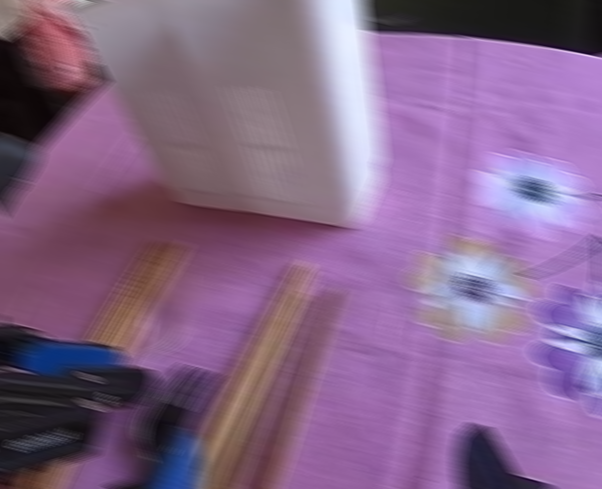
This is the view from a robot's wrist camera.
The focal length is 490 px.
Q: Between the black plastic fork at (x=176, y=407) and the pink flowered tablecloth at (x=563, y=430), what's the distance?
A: About 17.9 centimetres, straight-line.
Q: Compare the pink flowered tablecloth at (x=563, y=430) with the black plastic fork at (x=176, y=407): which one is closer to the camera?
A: The pink flowered tablecloth sits closer.
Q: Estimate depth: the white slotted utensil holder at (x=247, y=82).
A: Somewhere near 21.6 centimetres.
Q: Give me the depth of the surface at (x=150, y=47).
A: It's about 21.6 centimetres away.
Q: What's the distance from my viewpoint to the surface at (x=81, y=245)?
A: Roughly 32.7 centimetres from the viewpoint.
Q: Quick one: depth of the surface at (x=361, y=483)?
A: 18.4 centimetres from the camera.
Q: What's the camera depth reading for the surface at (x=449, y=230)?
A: Approximately 26.2 centimetres.
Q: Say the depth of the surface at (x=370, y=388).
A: 21.2 centimetres, roughly.
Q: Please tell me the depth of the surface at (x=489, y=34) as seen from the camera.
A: Close to 163.7 centimetres.
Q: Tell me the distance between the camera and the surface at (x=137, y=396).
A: 22.0 centimetres.
